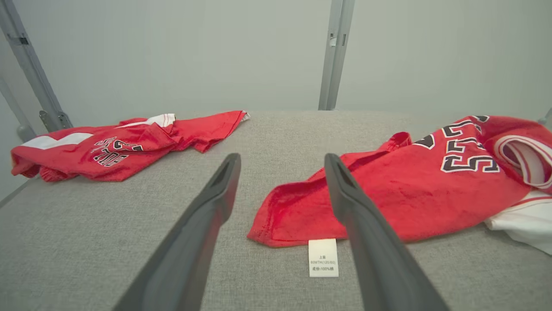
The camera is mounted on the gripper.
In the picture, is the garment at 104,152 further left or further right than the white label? left
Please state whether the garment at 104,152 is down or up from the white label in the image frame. up
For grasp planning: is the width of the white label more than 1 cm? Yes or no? yes
